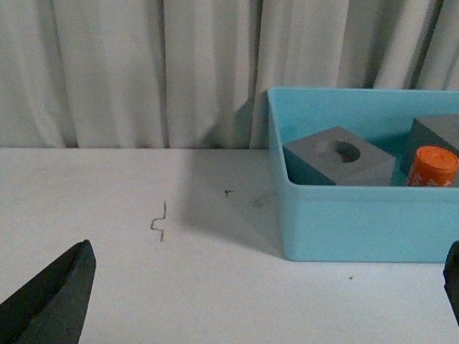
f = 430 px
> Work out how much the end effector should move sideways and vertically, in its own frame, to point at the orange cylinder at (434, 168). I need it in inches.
Right by 8.7 inches, down by 6.9 inches.
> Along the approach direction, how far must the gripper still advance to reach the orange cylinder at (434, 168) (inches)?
12.5 inches.
